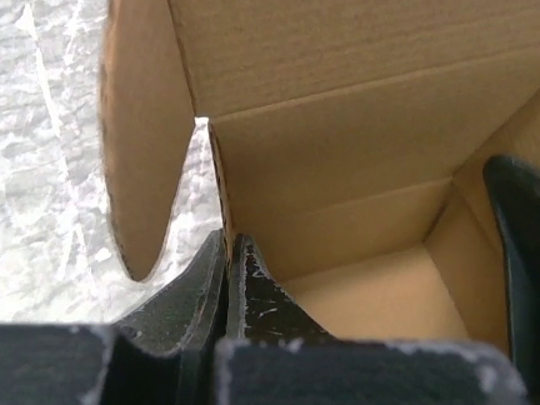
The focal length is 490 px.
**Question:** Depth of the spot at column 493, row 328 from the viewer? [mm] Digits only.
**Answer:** 211

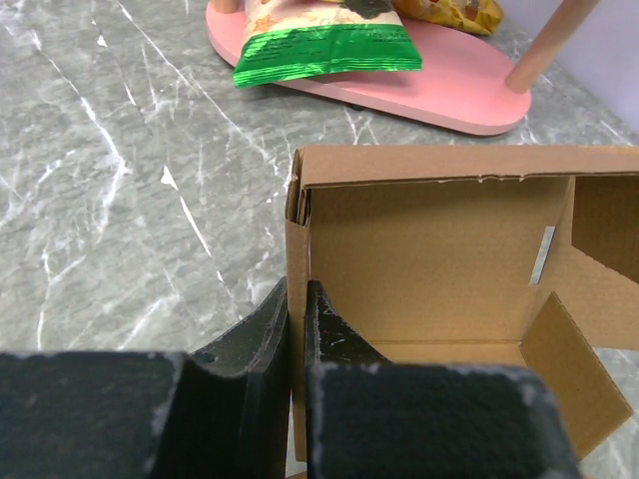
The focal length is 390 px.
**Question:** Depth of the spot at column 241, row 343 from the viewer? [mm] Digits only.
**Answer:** 85

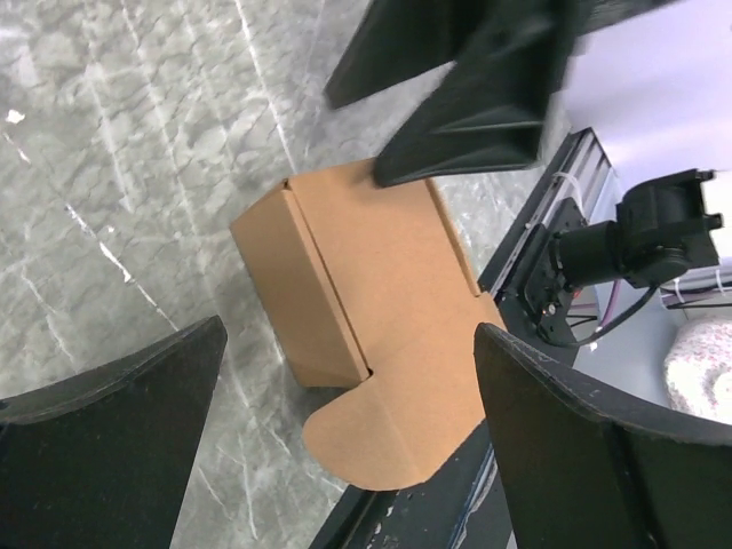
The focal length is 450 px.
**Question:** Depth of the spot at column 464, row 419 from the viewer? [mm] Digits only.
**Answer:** 242

